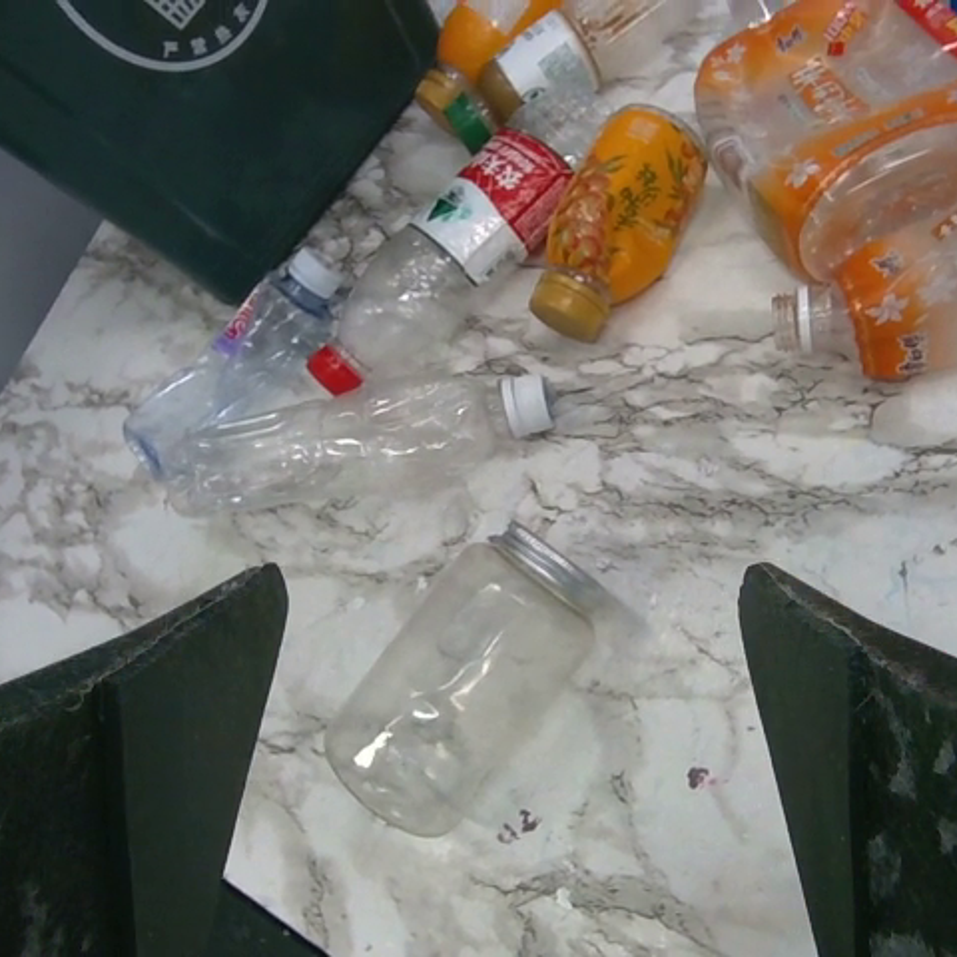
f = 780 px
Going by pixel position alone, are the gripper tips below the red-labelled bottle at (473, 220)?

yes

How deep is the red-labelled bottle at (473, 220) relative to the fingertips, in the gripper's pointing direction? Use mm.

307

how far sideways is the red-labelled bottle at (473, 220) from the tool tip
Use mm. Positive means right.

-28

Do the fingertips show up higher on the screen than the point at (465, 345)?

no

